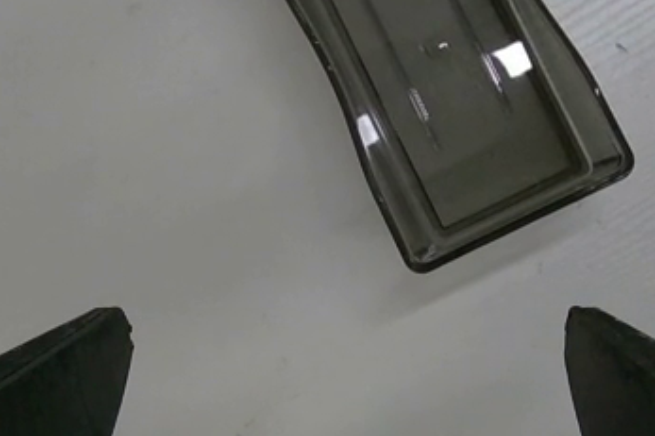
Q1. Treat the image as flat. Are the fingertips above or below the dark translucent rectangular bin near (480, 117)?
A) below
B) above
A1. A) below

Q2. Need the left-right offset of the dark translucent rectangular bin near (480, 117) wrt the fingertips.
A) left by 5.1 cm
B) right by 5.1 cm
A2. B) right by 5.1 cm

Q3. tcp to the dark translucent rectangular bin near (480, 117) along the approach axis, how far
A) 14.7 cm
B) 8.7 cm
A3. A) 14.7 cm

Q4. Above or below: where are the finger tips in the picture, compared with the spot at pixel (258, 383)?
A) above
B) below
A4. A) above

